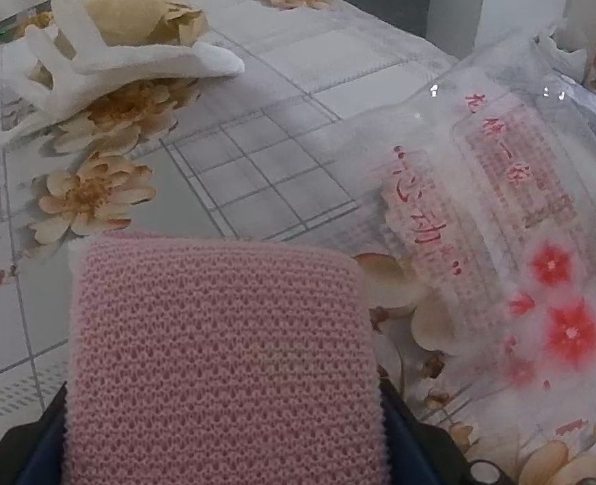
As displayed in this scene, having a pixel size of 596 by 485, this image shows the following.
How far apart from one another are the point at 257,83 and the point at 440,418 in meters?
0.228

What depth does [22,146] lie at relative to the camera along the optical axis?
0.236m

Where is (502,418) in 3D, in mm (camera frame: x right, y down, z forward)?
(79, 62, 133)

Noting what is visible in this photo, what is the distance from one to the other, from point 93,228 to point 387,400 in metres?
0.158

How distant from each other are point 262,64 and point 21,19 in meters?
0.665

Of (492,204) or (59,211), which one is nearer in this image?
(492,204)

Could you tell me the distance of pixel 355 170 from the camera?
0.697 ft

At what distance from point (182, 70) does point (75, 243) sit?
140 millimetres

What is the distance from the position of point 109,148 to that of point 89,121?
0.135 feet

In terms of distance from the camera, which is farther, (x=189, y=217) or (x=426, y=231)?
(x=189, y=217)

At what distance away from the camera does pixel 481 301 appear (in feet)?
0.415

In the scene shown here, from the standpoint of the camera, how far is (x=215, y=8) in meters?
0.375

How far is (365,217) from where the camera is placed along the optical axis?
19.3 cm

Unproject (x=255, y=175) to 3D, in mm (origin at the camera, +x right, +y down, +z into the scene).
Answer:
(-21, -34, 210)

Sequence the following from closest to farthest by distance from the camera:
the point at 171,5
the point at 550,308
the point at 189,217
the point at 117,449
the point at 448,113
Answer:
the point at 117,449 → the point at 550,308 → the point at 448,113 → the point at 189,217 → the point at 171,5

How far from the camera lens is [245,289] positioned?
0.323ft

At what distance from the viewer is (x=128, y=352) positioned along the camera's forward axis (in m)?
0.083

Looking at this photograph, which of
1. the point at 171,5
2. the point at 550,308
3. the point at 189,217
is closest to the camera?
the point at 550,308

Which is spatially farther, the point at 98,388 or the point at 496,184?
the point at 496,184

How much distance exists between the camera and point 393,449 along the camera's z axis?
85 millimetres

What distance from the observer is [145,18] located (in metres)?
0.244

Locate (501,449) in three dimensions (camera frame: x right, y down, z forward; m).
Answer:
(0.077, 0.071, 0.125)

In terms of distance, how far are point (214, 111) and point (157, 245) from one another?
169mm
